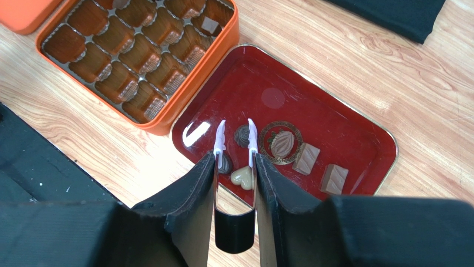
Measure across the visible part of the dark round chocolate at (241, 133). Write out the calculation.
Real size ≈ 2.6 cm
Opposite edges: (241, 125), (241, 146)
Size in pixels = 146 - 125 = 21 px
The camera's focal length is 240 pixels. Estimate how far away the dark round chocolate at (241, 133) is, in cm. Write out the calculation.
Depth = focal length * real size / size in pixels = 240 * 2.6 / 21 = 29.7 cm
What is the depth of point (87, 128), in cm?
31.9
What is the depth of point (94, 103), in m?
0.324
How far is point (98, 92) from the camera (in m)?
0.269
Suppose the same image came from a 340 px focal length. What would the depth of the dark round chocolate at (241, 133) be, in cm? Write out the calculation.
Depth = focal length * real size / size in pixels = 340 * 2.6 / 21 = 42.1 cm
